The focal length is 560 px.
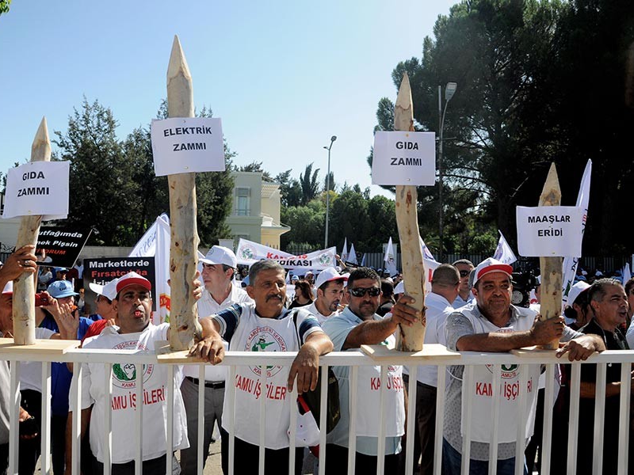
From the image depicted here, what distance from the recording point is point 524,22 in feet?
93.3

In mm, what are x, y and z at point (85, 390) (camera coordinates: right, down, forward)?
(-1257, 835, 3055)

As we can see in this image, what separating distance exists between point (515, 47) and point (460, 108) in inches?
162

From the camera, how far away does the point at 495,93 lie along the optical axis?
2827cm

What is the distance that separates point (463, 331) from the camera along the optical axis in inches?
126

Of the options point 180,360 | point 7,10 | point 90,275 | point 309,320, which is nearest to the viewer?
point 180,360

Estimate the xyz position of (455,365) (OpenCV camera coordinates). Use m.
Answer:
(0.73, 0.67, 2.98)

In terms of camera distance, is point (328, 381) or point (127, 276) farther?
point (127, 276)

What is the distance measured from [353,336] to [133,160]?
28.9 metres

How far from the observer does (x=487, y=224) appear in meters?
32.1

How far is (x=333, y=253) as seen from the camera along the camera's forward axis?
48.5 feet

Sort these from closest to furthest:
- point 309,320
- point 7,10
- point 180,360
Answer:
point 180,360 < point 309,320 < point 7,10

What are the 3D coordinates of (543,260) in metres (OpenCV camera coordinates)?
(1.18, 0.12, 2.96)

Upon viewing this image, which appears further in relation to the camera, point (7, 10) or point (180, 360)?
point (7, 10)

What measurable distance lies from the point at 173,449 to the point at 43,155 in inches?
64.3

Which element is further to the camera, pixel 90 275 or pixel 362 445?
pixel 90 275

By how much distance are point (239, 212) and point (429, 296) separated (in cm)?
3928

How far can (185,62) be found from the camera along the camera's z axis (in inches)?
108

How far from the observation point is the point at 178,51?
2.74m

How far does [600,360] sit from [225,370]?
2497mm

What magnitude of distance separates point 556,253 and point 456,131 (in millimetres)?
27061

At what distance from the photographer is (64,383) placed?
388cm

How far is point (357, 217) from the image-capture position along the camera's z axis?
48.1 metres
